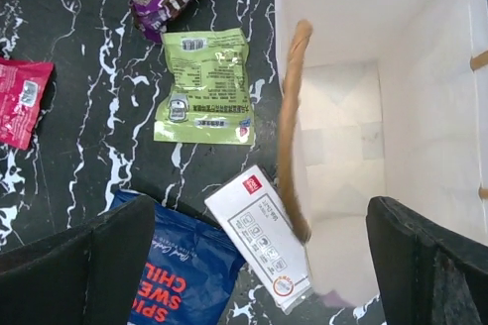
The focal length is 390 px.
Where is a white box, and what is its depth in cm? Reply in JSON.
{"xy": [247, 207], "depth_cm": 33.1}
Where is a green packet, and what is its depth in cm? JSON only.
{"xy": [207, 108], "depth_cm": 34.9}
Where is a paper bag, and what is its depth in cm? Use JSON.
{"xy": [386, 126], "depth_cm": 35.6}
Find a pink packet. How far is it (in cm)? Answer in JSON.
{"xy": [2, 88], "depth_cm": 35.4}
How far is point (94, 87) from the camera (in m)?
0.366
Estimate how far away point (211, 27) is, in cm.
36.4
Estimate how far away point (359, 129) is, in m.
0.361
